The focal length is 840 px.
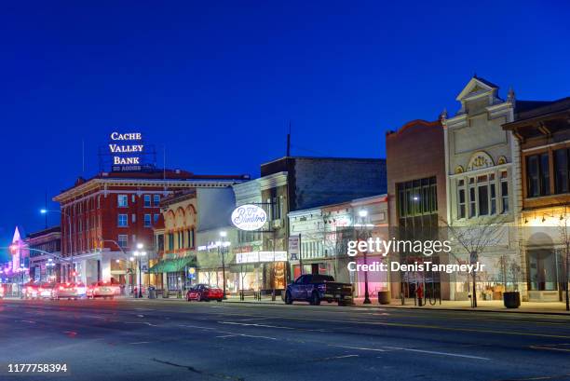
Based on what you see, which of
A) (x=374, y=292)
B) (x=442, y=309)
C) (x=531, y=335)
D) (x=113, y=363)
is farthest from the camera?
(x=374, y=292)

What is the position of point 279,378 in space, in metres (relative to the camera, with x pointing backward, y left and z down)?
(-14.27, 0.09, 3.19)

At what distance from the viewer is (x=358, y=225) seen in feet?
191

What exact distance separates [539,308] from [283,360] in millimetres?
22782

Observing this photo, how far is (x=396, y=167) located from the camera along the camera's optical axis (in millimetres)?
55906

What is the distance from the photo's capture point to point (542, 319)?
93.1 ft

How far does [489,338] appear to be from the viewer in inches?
789

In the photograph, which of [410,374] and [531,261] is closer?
[410,374]

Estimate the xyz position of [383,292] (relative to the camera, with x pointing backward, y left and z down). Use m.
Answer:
(-46.72, -5.44, 5.68)

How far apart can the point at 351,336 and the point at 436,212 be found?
31401mm

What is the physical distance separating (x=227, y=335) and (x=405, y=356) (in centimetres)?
828

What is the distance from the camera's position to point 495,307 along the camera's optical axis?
3869 centimetres

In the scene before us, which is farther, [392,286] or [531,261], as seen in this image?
[392,286]

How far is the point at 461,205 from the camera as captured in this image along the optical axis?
165ft

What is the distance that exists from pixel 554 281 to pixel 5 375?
3358 centimetres

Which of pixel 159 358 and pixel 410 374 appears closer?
pixel 410 374

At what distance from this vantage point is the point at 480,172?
4841 cm

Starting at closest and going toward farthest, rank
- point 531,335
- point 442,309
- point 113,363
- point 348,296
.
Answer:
1. point 113,363
2. point 531,335
3. point 442,309
4. point 348,296

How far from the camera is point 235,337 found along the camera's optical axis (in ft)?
76.1

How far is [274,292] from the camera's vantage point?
2292 inches

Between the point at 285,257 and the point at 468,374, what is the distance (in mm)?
53688

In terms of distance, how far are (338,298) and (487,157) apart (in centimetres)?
1162

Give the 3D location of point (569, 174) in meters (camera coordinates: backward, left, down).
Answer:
(-42.12, -14.22, -0.79)
